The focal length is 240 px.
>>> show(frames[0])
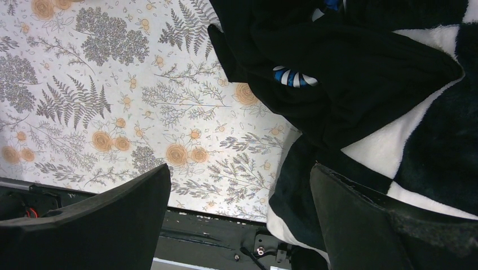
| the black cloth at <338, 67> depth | 23 cm |
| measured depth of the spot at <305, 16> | 28 cm |
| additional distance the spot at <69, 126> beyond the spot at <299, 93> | 17 cm |
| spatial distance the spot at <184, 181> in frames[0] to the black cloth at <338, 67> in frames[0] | 33 cm |
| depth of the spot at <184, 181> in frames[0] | 45 cm |
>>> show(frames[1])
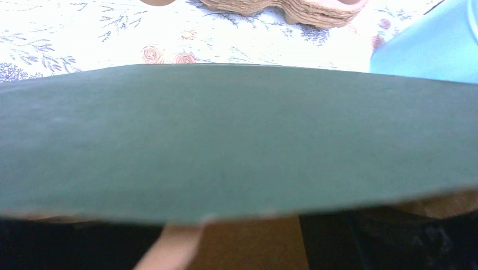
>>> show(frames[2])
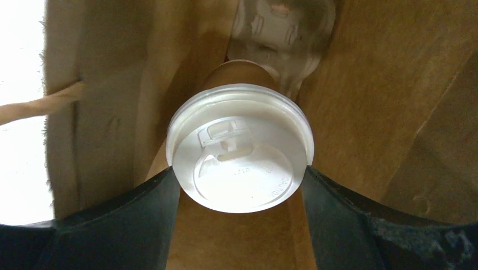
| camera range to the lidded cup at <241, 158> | 13 cm |
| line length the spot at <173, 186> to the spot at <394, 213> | 10 cm |
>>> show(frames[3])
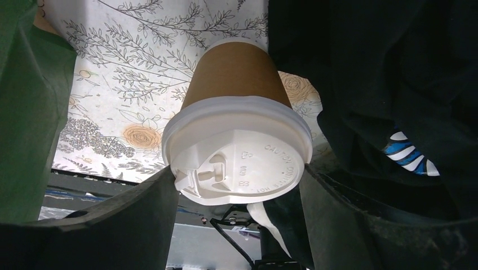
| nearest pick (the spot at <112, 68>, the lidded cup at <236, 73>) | the lidded cup at <236, 73> |
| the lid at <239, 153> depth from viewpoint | 12 cm |
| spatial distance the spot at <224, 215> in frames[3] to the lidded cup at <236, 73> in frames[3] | 34 cm |
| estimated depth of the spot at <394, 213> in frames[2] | 8 cm |
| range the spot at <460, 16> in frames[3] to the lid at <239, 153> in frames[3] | 12 cm |
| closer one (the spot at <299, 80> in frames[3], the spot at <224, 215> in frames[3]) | the spot at <299, 80> in frames[3] |
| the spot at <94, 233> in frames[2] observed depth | 6 cm |
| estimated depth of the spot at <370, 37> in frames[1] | 36 cm |
